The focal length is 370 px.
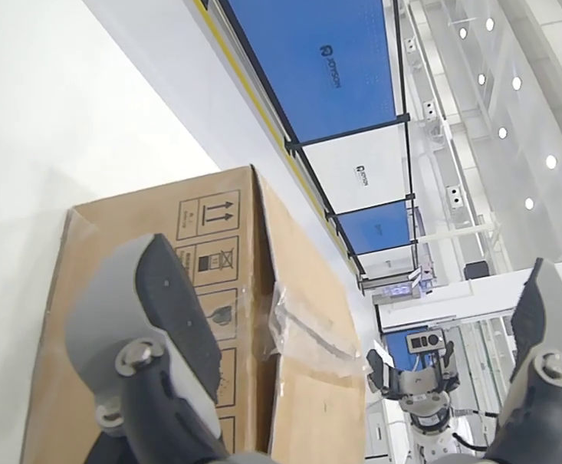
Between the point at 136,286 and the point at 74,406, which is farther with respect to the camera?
the point at 74,406

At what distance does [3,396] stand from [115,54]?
34.4 centimetres

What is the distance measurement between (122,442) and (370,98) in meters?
2.97

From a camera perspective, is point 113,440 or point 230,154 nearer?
point 113,440

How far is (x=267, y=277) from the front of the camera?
270 millimetres

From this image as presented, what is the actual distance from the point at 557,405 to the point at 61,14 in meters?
0.46

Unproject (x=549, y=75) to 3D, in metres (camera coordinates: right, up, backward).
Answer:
(4.077, 2.447, -4.972)

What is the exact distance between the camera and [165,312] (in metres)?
0.10

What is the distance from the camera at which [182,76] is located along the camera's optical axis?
1885 millimetres

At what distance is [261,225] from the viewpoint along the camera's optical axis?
0.28 metres

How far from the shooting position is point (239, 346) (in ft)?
0.74

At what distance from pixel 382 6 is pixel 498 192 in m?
4.99

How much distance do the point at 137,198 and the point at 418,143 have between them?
663.2cm

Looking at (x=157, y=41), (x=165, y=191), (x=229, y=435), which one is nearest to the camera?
(x=229, y=435)

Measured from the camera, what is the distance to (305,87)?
2.69m

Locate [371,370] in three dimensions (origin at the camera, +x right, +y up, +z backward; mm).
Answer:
(127, -197, -500)

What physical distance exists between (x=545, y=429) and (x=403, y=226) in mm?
4338

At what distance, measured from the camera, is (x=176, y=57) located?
1.87 meters

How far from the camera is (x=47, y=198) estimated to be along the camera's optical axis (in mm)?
318

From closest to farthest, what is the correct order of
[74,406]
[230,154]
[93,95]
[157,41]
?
[74,406] → [93,95] → [157,41] → [230,154]

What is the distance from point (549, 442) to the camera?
57 millimetres

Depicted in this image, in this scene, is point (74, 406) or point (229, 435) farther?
point (74, 406)

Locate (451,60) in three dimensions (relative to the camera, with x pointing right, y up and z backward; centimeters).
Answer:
(327.2, 336.2, -668.3)
